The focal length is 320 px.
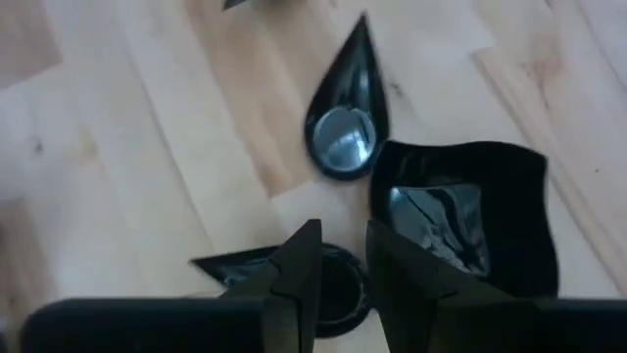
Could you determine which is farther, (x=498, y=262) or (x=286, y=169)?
(x=286, y=169)

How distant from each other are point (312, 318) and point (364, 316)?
0.107m

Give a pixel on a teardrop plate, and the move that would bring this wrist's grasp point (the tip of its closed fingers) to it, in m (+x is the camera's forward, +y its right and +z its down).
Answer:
(342, 117), offset (0.078, 0.006, -0.055)

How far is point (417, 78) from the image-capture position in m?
0.203

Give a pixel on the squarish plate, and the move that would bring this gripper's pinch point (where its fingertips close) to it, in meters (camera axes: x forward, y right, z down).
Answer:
[460,216], offset (0.059, 0.068, 0.001)

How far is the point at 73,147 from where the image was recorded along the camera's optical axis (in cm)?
20.3

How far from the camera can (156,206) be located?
19.4 cm

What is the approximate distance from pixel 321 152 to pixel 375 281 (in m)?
0.105

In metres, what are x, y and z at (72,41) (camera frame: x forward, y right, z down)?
(0.217, -0.167, -0.094)

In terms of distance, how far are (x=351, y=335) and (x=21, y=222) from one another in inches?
8.36

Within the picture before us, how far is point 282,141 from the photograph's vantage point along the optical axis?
0.651 feet

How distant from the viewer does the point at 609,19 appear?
0.205 meters

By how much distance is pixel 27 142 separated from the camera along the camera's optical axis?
205mm

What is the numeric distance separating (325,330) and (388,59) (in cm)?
16.8

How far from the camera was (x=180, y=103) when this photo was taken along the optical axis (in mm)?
206

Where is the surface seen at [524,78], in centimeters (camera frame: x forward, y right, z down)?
(20.0, 13.4, -6.3)

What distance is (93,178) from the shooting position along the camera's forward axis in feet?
0.652

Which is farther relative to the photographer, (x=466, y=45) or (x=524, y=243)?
(x=466, y=45)
